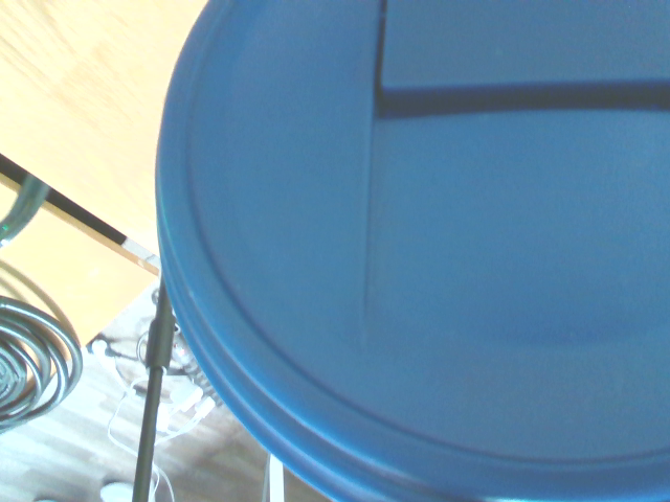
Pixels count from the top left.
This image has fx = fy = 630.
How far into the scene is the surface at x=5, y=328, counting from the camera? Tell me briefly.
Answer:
Roughly 25.3 inches.
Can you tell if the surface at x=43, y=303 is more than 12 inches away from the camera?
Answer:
yes
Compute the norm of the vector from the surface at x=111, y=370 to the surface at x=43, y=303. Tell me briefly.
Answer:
Looks like 50.5 inches.
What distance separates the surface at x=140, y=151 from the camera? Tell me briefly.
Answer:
Its depth is about 15.8 inches.
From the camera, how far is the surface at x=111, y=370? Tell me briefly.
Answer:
Roughly 73.5 inches from the viewpoint.
